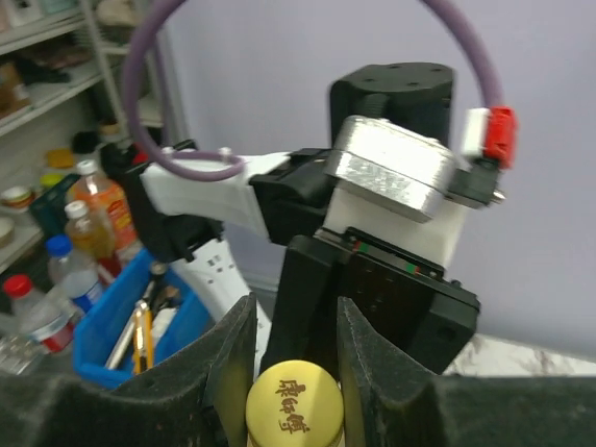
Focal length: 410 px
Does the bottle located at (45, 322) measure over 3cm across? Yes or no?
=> yes
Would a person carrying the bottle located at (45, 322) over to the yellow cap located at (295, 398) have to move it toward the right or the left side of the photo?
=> right
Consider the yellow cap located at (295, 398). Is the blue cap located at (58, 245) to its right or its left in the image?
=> left
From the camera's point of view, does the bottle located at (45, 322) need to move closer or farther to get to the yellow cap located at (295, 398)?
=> closer
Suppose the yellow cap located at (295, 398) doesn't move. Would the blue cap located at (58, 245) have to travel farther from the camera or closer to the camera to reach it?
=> closer
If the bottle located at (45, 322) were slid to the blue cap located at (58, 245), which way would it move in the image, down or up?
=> up
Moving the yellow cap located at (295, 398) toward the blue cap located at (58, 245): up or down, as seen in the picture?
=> up
